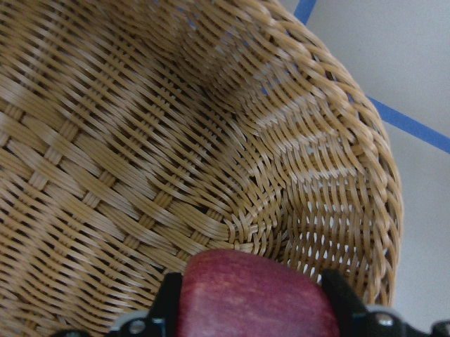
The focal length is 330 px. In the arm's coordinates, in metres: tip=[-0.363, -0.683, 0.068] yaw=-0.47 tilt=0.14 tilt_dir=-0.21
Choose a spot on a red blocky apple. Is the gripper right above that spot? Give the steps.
Red blocky apple: at (240, 294)
Going straight down, the gripper lands at: (250, 286)
Offset right in the picture ≈ -0.009 m
Offset up in the picture ≈ 0.009 m (measured in the arm's xy plane; from this camera angle, the point appears below the landing spot)
Picture right, in the arm's axes = (cos(yaw), sin(yaw)) = (cos(-0.47), sin(-0.47)) = (0.892, -0.453)
Picture up, in the arm's axes = (-sin(yaw), cos(yaw)) = (0.453, 0.892)
Move = offset right × picture right + offset up × picture up = -0.009 × (0.892, -0.453) + 0.009 × (0.453, 0.892) = (-0.004, 0.012) m
New position = tip + move = (-0.363, -0.683) + (-0.004, 0.012) = (-0.367, -0.671) m
Distance to move = √((-0.004)² + 0.012²) = 0.013 m
Lined up (within 0.02 m)? 0.013 < 0.02, so yes
